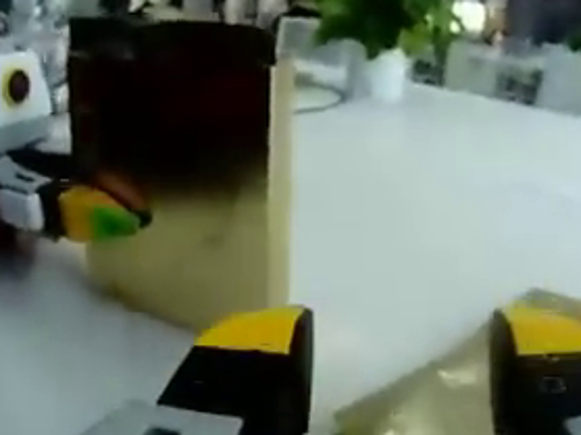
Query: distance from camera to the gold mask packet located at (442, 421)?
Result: 0.165 m
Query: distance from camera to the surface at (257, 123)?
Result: 0.190 m
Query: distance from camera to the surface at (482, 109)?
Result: 0.936 m
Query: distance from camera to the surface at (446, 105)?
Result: 0.958 m
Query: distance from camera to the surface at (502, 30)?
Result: 4.642 m
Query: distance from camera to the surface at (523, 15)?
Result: 4.457 m
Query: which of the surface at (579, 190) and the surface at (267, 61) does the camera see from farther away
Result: the surface at (579, 190)
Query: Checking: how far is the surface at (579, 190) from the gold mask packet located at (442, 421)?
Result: 0.425 m
